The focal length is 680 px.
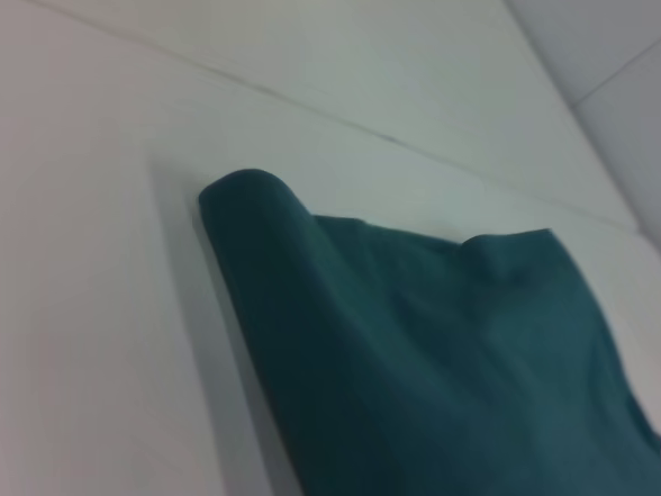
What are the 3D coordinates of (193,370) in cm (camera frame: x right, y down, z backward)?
(-4.7, 4.3, -23.9)

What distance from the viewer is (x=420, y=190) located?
0.439 meters

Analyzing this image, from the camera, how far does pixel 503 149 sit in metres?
0.589

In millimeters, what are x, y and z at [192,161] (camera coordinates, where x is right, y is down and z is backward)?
(-60, -38, -301)

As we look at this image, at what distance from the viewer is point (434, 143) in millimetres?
495

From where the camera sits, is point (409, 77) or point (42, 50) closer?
point (42, 50)

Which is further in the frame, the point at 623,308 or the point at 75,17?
the point at 623,308

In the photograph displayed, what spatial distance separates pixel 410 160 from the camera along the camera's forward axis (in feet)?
1.487

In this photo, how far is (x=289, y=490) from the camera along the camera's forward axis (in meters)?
0.238

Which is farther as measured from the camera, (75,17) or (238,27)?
(238,27)

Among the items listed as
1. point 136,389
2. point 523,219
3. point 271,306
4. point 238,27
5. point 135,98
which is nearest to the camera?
point 136,389

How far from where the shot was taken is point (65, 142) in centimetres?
25.7

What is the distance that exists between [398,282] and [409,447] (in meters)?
0.111

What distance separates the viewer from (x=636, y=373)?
0.510 meters

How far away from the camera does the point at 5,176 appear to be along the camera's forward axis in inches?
9.08

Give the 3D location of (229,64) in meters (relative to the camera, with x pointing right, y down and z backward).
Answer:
(-0.054, -0.098, -0.367)

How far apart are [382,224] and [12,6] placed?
205 mm

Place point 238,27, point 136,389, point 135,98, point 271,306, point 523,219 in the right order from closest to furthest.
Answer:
point 136,389 < point 271,306 < point 135,98 < point 238,27 < point 523,219

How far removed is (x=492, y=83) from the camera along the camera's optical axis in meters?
0.676

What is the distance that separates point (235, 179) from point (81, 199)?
0.062 meters

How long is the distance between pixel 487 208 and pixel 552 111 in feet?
1.089

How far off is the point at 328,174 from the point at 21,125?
16.6cm

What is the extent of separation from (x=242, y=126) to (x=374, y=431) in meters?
0.176
